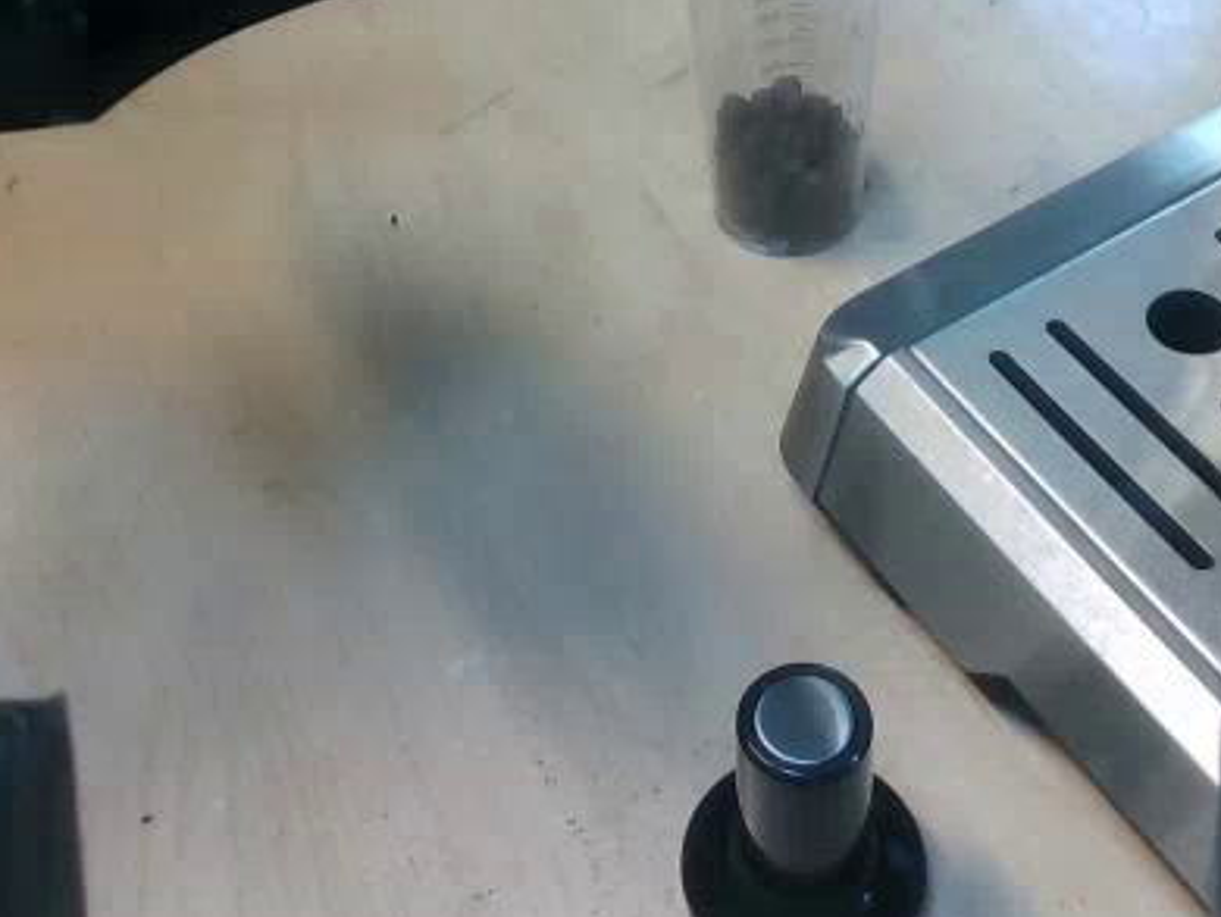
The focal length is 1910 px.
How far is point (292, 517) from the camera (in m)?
0.47
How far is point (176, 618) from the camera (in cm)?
45.1
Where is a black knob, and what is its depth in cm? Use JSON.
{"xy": [799, 865], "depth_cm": 36.7}
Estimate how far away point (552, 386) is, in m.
0.49
